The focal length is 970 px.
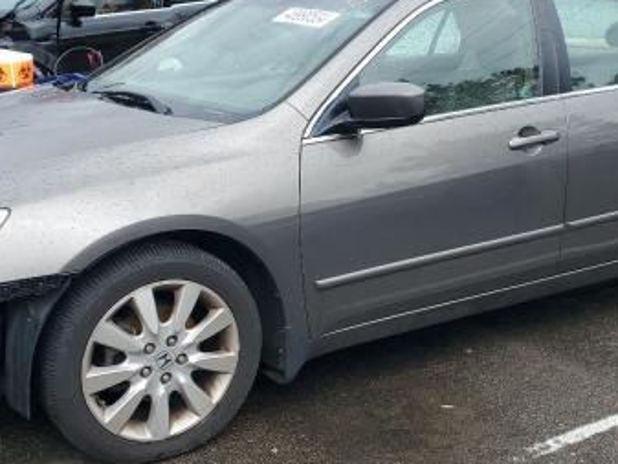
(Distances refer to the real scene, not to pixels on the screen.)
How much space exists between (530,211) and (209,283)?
145 centimetres

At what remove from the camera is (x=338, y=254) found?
3.38 metres

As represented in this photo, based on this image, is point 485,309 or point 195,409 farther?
point 485,309

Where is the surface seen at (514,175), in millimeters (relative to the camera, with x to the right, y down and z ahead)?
(803, -223, 3783)

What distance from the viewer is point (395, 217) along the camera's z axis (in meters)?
3.48

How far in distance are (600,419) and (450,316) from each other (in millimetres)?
665

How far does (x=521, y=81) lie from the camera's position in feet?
12.8

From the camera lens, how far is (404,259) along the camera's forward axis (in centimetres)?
355

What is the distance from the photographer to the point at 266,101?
344cm

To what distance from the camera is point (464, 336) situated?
171 inches

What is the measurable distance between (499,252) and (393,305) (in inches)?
21.3

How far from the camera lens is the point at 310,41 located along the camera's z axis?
371 centimetres

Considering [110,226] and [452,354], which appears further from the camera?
[452,354]

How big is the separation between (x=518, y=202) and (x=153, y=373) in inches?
63.3

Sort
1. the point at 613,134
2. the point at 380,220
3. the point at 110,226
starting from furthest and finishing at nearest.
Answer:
the point at 613,134 > the point at 380,220 > the point at 110,226

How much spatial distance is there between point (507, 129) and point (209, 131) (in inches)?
48.1

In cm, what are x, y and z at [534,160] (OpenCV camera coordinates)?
(90, -28, 384)

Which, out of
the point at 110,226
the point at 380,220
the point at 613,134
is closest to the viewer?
the point at 110,226

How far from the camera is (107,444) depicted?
10.1 feet

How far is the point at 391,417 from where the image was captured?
3.56 meters

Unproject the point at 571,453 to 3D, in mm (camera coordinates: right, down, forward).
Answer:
(889, 750, 3324)

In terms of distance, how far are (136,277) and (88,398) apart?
1.31 ft

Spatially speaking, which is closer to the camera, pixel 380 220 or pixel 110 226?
pixel 110 226
